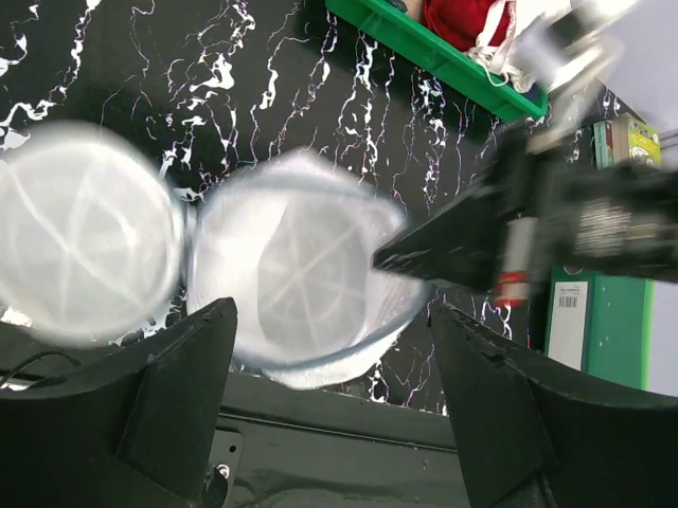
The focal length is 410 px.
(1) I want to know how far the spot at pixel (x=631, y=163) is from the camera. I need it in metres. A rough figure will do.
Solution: 0.23 metres or so.
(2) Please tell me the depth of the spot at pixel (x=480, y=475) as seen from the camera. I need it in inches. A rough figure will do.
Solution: Looks like 4 inches.
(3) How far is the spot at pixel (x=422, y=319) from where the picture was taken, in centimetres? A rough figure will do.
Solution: About 53 centimetres.
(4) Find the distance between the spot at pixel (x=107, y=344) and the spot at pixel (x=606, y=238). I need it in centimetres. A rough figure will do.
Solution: It comes to 38 centimetres.
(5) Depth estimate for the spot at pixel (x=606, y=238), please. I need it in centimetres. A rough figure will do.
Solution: The spot at pixel (x=606, y=238) sits about 22 centimetres away.
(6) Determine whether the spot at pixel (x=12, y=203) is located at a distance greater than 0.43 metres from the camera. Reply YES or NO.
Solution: NO
